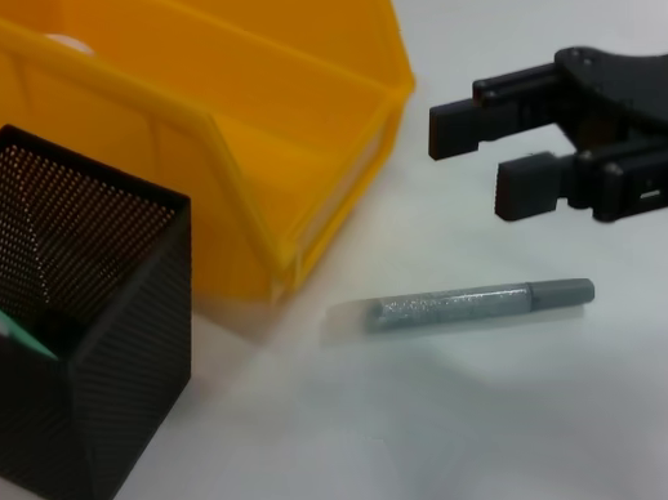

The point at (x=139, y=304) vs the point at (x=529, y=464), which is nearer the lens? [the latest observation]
the point at (x=139, y=304)
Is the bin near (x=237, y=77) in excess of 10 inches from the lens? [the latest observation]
yes
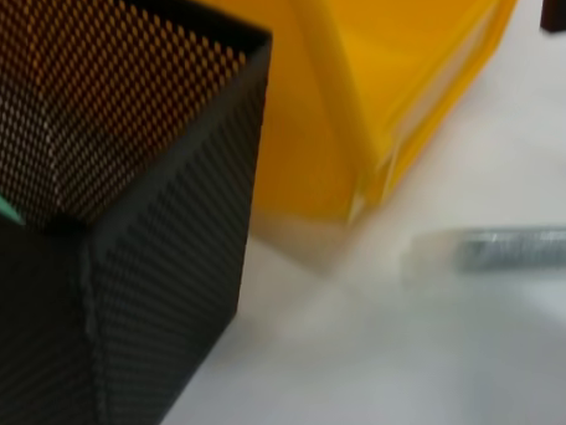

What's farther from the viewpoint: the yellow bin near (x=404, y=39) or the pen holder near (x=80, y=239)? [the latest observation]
the yellow bin
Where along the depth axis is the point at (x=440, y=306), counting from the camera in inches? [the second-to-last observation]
14.3 inches
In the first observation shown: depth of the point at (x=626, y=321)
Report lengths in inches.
15.1 inches
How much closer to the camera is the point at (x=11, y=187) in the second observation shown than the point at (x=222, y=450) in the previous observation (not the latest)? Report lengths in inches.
3.6 inches
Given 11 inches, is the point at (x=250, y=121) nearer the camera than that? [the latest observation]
yes
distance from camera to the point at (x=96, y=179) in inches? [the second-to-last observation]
10.4 inches
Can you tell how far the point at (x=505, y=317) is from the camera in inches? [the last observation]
10.2 inches
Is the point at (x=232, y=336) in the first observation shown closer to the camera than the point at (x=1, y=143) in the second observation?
no
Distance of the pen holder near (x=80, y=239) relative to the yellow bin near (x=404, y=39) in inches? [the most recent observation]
9.2 inches
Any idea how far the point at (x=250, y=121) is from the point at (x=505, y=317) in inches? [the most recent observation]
5.2 inches
